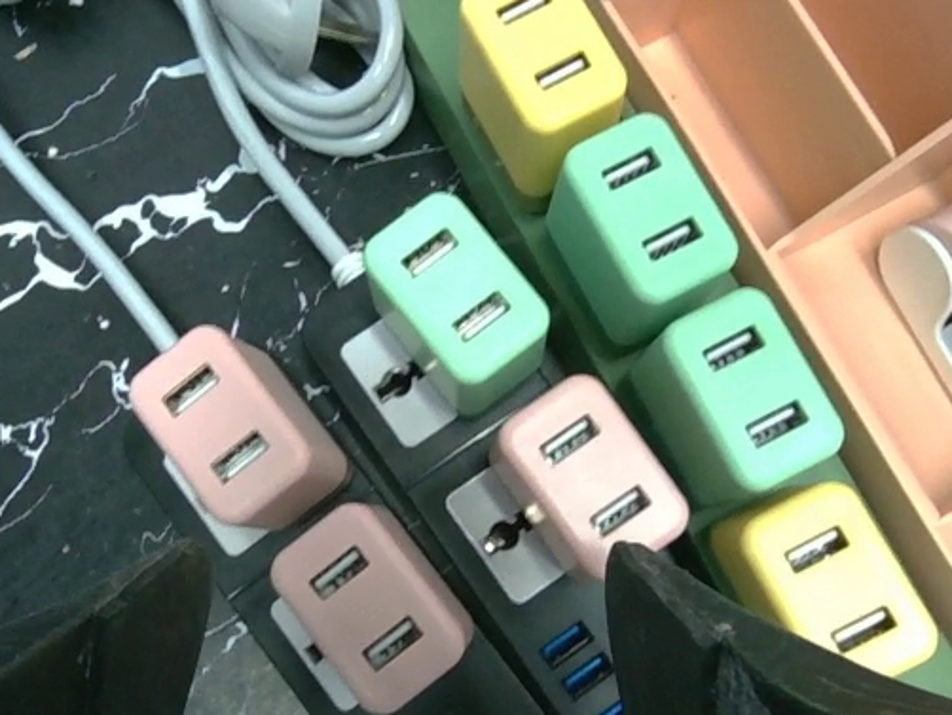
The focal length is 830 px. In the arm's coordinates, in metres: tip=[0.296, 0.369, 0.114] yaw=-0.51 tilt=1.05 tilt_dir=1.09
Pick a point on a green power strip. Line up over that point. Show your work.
Green power strip: at (581, 344)
Going straight down, the gripper lands at: (409, 563)
Offset right in the picture ~ 0.043 m
Offset up in the picture ~ 0.061 m
Picture right, in the arm's axes = (cos(yaw), sin(yaw)) = (cos(-0.51), sin(-0.51)) = (0.873, -0.488)
Picture up, in the arm's axes = (-sin(yaw), cos(yaw)) = (0.488, 0.873)
Move = offset right * picture right + offset up * picture up = 0.043 * (0.873, -0.488) + 0.061 * (0.488, 0.873) = (0.067, 0.032) m
Target = tip + move = (0.296, 0.369) + (0.067, 0.032) = (0.363, 0.401) m
Length of the move = sqrt(0.067**2 + 0.032**2) = 0.074 m
Already lined up (within 0.02 m)? 0.074 >= 0.02, so no
